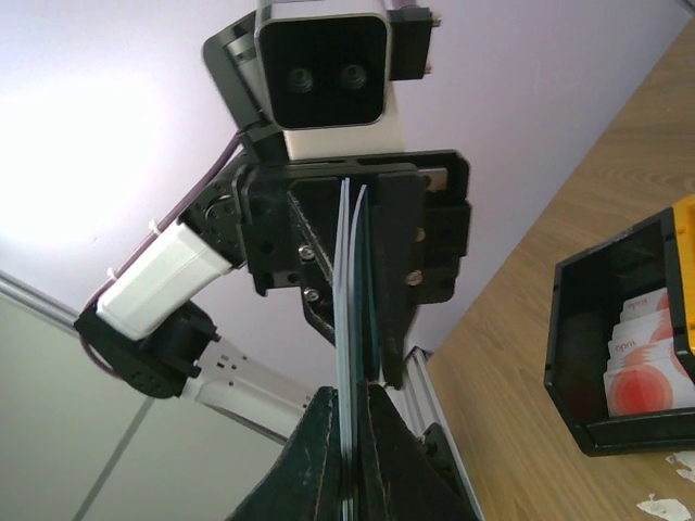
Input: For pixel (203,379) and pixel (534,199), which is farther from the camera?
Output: Pixel (534,199), I'd say.
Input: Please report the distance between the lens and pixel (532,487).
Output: Estimated at 16.4 inches.
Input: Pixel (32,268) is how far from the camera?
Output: Roughly 30.3 inches.
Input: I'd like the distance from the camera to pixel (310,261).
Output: Around 6.9 inches.
